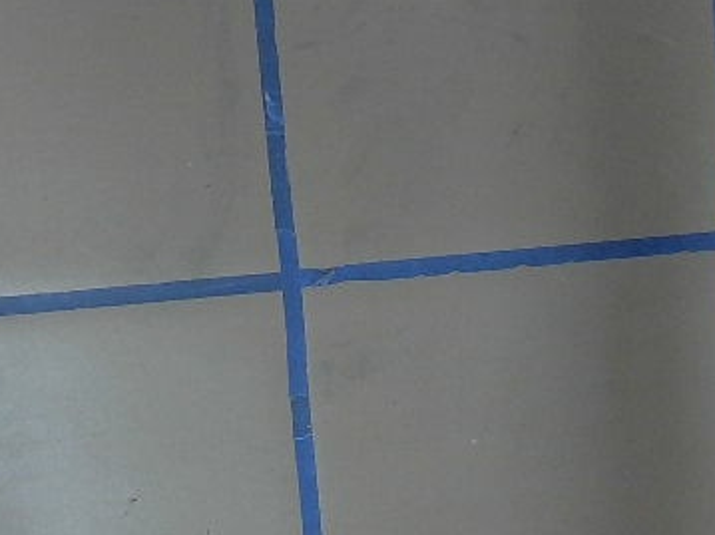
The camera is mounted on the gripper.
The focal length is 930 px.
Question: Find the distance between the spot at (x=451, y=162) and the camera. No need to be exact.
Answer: 49 centimetres

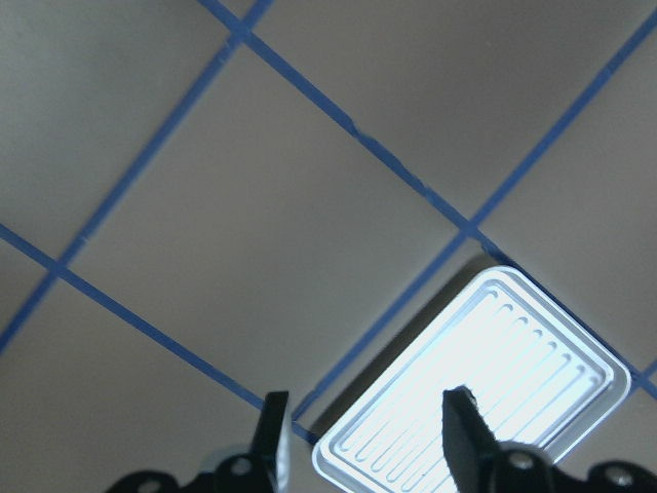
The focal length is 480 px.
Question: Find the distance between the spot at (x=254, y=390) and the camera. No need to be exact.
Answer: 43 centimetres

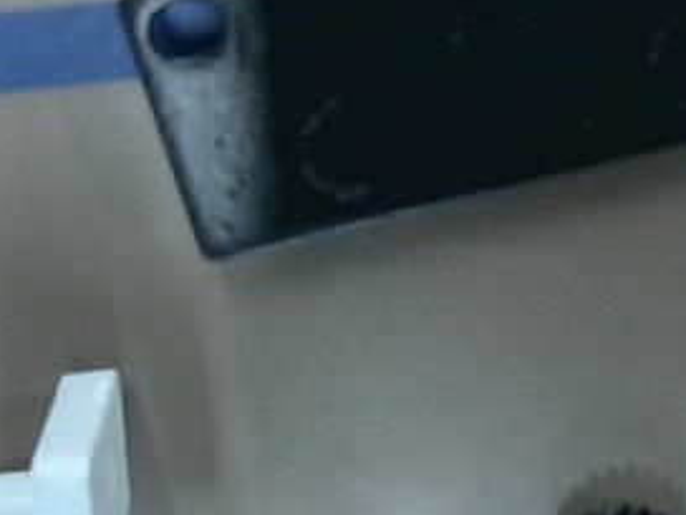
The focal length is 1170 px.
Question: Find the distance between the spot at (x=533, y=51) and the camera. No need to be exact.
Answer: 14 centimetres

